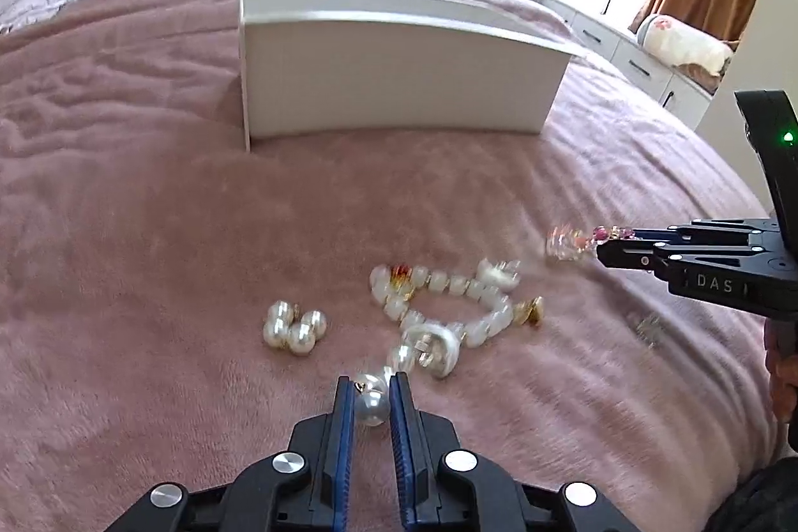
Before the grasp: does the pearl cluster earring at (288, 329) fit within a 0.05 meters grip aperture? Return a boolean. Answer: True
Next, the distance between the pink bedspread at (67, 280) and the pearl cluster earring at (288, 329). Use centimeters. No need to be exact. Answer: Somewhere around 13 centimeters.
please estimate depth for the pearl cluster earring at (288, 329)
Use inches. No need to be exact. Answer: About 6 inches from the camera.
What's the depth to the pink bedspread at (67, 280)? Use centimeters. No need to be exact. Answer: That's 17 centimeters.
